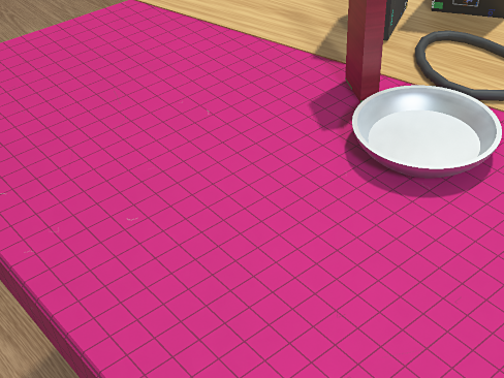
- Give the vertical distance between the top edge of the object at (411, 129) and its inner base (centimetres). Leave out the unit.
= 1.0
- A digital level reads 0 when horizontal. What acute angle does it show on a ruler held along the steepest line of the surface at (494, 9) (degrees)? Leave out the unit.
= 90
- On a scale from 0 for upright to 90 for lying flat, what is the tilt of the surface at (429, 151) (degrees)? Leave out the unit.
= 90
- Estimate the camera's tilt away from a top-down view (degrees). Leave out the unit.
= 51
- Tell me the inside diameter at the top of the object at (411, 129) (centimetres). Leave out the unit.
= 7.0
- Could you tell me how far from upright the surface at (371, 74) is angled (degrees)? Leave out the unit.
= 0
